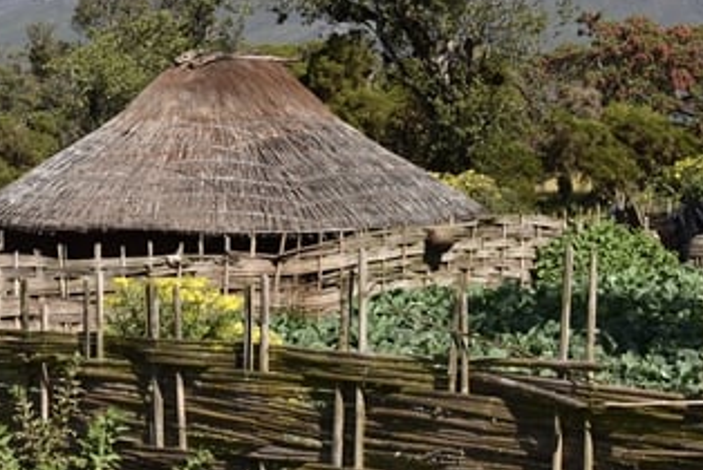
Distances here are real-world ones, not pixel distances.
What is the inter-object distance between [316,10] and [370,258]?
13.1 meters

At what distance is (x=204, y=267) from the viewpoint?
1327cm

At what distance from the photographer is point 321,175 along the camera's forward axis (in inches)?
646

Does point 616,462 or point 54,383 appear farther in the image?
point 54,383

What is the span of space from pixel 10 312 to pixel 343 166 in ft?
22.2

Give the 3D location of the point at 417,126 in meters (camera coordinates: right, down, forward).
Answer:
(1.37, -2.28, 27.13)

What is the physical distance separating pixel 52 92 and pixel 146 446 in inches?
1333

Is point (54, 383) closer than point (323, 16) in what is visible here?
Yes

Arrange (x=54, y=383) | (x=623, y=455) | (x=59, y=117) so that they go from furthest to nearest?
(x=59, y=117) > (x=54, y=383) > (x=623, y=455)

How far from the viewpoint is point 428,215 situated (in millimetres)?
16852

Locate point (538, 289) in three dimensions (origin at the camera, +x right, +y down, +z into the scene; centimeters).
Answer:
(144, 42, 1018)

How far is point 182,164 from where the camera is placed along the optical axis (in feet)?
52.8

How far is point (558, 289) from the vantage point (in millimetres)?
10029

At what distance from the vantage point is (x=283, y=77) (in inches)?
726

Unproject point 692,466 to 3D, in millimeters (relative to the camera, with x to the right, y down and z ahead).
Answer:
(1361, 927, 5354)

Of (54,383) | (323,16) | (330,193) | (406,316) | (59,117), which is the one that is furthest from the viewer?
(59,117)

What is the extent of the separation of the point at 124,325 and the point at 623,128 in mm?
21581

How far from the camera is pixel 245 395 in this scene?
258 inches

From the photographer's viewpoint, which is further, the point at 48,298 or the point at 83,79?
the point at 83,79

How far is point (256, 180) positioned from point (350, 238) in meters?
1.95

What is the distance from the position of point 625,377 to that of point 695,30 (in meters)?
39.8

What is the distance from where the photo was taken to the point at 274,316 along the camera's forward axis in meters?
11.0

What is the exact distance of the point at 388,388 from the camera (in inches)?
240
